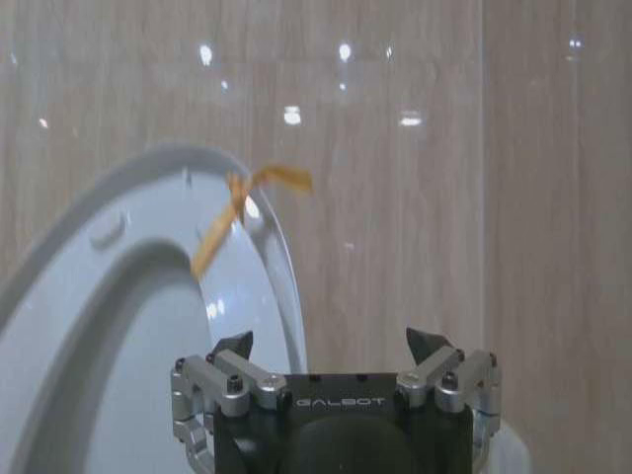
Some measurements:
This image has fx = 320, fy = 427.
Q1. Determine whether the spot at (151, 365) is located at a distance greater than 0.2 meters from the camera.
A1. yes

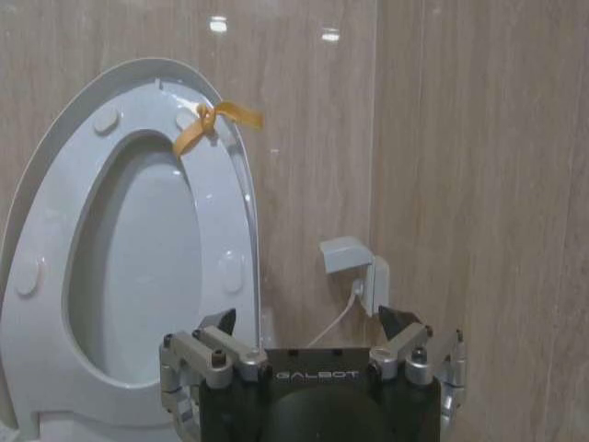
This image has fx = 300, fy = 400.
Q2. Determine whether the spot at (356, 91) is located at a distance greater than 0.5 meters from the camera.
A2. yes

